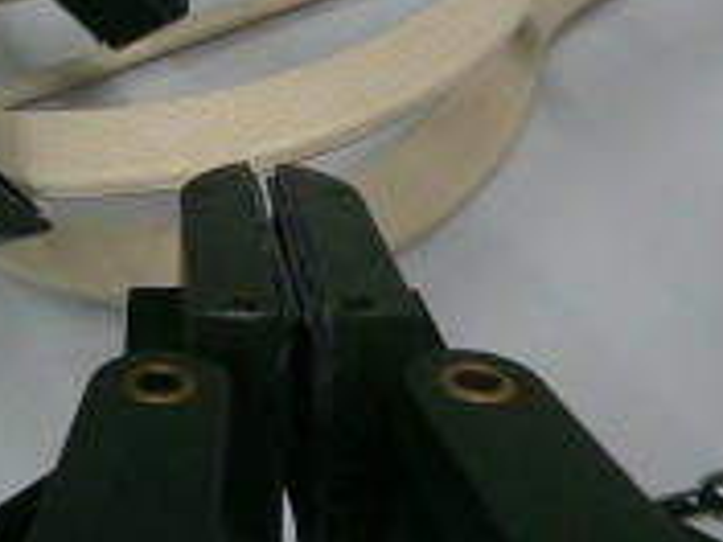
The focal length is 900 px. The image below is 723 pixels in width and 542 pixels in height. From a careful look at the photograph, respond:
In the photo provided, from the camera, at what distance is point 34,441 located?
0.493 feet

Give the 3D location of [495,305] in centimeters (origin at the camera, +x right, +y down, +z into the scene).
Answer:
(2.3, 0.6, 17.0)

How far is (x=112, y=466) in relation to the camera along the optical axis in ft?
0.20

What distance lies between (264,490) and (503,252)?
10.6cm

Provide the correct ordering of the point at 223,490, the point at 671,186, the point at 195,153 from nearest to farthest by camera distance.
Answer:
the point at 223,490
the point at 195,153
the point at 671,186

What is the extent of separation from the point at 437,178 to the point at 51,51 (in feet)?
0.29

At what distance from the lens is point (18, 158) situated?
111mm

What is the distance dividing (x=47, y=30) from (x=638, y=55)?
12.9cm

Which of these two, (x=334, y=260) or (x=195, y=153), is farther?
(x=195, y=153)

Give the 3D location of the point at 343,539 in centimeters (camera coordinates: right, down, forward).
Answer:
(-0.2, 2.3, 8.1)

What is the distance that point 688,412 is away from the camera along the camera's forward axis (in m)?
0.17

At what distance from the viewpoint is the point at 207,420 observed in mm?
65

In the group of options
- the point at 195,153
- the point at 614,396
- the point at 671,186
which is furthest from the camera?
the point at 671,186

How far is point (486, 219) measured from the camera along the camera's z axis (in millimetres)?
179

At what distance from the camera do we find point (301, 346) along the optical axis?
0.266ft

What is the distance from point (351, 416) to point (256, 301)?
0.01m

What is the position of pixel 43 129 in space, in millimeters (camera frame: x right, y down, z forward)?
(-42, -18, 111)

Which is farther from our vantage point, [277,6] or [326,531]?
[277,6]

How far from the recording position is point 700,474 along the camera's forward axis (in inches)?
6.32

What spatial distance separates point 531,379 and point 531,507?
0.01 metres

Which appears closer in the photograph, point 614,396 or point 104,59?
point 614,396

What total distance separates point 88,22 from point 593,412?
0.366 feet

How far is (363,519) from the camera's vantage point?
81 millimetres
